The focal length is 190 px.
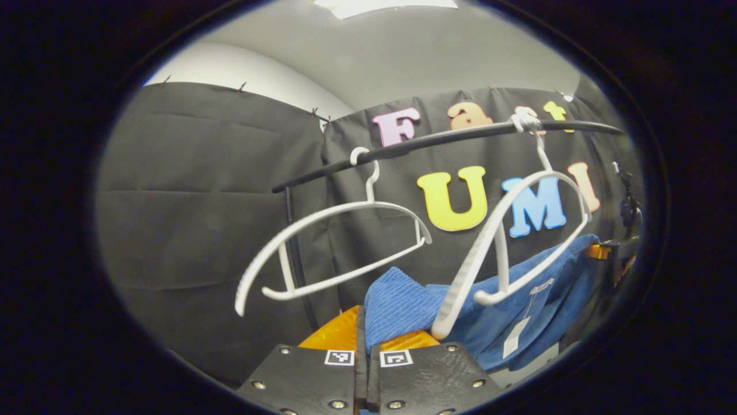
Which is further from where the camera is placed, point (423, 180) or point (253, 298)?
point (423, 180)

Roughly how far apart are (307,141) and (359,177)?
48.2 centimetres

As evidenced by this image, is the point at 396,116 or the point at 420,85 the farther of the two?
the point at 420,85

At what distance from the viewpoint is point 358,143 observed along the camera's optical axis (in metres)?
1.09

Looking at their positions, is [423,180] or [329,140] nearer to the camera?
[423,180]

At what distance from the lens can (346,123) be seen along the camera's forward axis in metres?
1.17

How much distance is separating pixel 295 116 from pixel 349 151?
53.2 cm

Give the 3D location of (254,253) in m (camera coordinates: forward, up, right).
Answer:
(0.660, -0.215, -0.487)

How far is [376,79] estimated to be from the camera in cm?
193.2

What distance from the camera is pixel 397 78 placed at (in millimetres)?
1869

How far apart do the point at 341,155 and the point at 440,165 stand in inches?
23.98

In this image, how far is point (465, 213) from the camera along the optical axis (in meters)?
0.77

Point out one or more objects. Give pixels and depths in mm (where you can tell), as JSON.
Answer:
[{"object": "rail", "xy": [438, 142], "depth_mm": 231}, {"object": "blue garment", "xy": [402, 305]}]

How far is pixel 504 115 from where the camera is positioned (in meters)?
0.67

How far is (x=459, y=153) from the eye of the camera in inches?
32.04

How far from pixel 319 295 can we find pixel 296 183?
0.72 metres

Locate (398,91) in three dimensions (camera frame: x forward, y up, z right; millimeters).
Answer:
(2152, 1955, 443)

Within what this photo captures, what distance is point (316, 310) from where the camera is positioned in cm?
76.8
